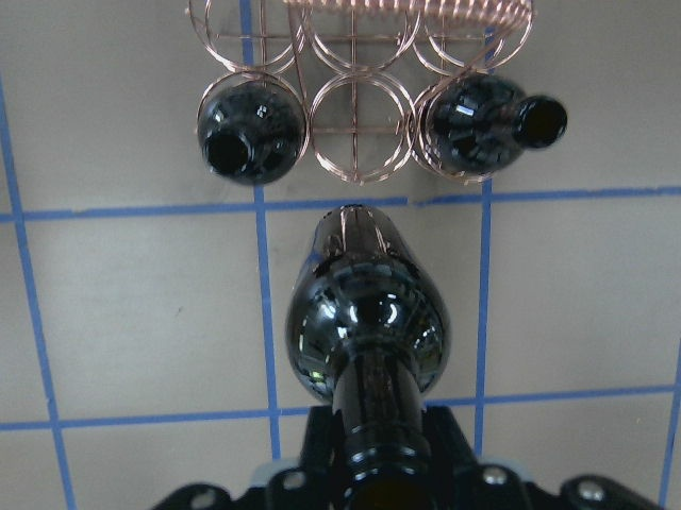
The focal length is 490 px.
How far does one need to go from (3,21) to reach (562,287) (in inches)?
24.52

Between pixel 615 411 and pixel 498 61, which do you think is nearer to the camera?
pixel 498 61

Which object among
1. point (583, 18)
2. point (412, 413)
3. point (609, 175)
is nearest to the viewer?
point (412, 413)

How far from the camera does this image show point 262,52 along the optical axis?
1.560 ft

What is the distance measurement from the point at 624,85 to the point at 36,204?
0.608m

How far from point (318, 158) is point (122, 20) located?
0.224 meters

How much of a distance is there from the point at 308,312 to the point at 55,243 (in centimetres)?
41.6

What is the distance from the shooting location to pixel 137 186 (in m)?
0.500

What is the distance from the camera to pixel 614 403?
0.586m

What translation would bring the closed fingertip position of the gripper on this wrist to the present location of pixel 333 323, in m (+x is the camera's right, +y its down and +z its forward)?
(-0.015, -0.031, 0.032)

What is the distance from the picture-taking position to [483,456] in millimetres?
594

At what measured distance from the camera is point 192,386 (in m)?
0.553

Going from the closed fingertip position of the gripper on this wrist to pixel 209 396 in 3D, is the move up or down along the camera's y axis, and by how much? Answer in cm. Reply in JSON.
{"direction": "down", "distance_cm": 10.2}

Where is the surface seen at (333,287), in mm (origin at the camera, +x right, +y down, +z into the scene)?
(-4, 13, 203)

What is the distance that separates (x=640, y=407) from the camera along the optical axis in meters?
0.589

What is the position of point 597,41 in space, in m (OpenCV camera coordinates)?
(0.253, -0.213, 0.490)

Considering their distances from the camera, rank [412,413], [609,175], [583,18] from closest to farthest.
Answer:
[412,413]
[583,18]
[609,175]

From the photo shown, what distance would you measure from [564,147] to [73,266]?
20.67 inches

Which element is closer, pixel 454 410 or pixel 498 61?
pixel 498 61

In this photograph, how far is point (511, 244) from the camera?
53.4 centimetres

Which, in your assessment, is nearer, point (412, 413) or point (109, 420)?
point (412, 413)

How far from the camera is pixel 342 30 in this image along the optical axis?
0.476 metres

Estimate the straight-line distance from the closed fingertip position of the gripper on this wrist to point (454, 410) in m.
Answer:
0.450

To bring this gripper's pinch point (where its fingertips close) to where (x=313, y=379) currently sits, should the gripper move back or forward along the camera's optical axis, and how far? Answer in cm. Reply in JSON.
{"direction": "forward", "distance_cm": 4.1}

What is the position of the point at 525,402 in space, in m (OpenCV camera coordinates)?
(0.213, 0.172, 0.579)

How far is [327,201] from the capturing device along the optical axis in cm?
51.3

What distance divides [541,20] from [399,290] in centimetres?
41.3
